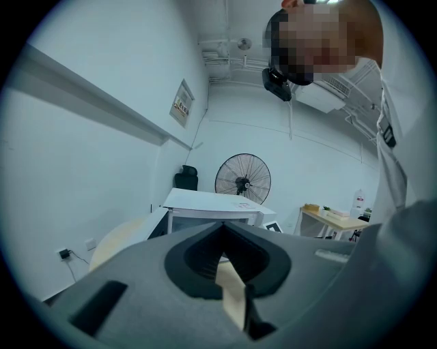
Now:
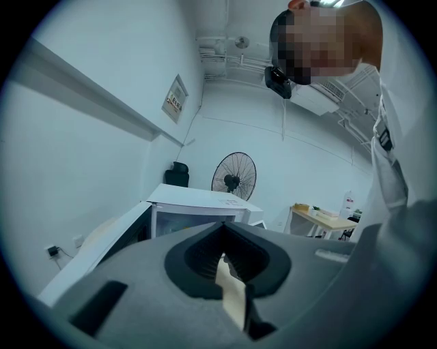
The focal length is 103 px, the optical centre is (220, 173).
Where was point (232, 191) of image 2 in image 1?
[242, 193]
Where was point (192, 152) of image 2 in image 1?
[201, 155]
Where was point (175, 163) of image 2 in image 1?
[184, 166]
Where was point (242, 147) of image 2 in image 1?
[250, 148]
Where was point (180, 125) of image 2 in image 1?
[188, 129]
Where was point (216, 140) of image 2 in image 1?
[223, 142]
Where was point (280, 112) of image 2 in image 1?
[287, 111]
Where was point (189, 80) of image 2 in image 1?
[194, 85]
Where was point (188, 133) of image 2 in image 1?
[195, 137]
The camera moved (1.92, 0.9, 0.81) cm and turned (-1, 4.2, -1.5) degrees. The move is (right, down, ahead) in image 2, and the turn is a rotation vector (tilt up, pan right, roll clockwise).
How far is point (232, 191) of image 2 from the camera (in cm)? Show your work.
In image 1: (242, 193)
Lens distortion: small
Corrected for the turn = (242, 193) rotated by (1, -4.2, 1.5) degrees = (234, 191)
Shift in x = 234 - 232 = 2 px, too small to triangulate
Depth by eye ≈ 134.6 cm
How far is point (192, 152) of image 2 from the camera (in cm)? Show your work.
In image 1: (201, 155)
Lens distortion: small
Corrected for the turn = (201, 155) rotated by (1, -4.2, 1.5) degrees = (194, 152)
Shift in x = 194 - 192 = 2 px, too small to triangulate
Depth by eye ≈ 180.4 cm
